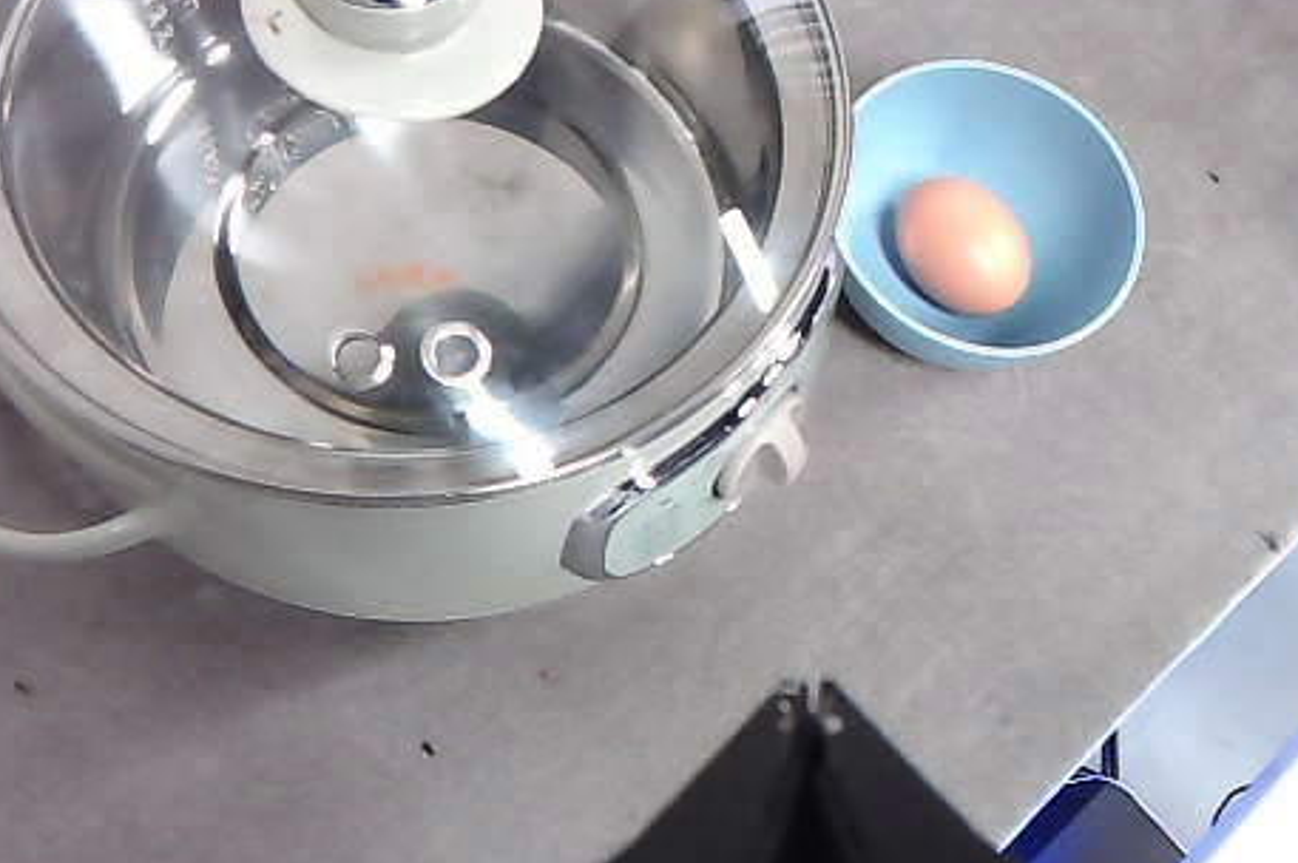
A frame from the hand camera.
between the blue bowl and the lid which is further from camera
the blue bowl

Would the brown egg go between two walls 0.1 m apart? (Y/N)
Y

